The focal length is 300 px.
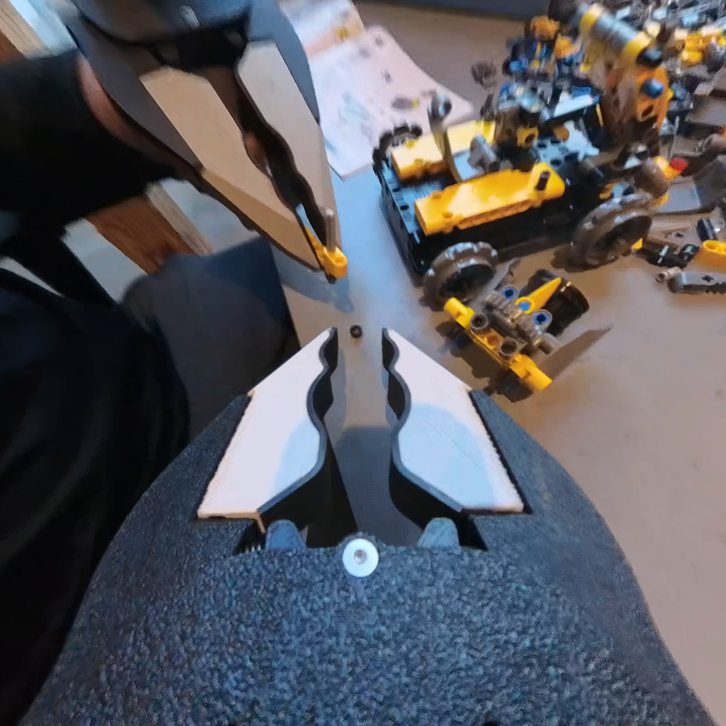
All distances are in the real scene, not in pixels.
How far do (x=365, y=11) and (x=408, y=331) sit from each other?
1.440ft

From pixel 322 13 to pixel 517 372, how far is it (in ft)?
1.429

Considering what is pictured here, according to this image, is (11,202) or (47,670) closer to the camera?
(47,670)

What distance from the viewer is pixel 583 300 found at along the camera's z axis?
137 millimetres

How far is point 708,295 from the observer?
0.159 m

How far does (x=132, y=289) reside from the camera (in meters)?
0.392

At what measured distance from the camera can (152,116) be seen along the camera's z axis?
0.127 metres

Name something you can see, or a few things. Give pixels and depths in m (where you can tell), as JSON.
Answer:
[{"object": "small gear sub-assembly", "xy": [511, 334], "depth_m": 0.121}, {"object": "small black ring", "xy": [356, 331]}, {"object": "instruction booklet", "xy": [373, 90], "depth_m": 0.280}]

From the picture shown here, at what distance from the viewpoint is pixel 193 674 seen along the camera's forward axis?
0.130ft

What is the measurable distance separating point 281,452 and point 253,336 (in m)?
0.278

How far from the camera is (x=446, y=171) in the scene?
0.182 meters

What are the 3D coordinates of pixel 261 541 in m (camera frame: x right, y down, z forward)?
(-0.021, 0.037, 0.064)

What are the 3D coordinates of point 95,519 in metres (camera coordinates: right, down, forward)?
(-0.168, 0.098, 0.191)

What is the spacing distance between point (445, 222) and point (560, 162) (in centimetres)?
8.2

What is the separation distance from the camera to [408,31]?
1.064 ft

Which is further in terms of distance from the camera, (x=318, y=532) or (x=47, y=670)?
(x=47, y=670)

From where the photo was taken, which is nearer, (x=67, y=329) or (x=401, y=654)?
(x=401, y=654)

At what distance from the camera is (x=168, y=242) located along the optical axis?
3.221 feet
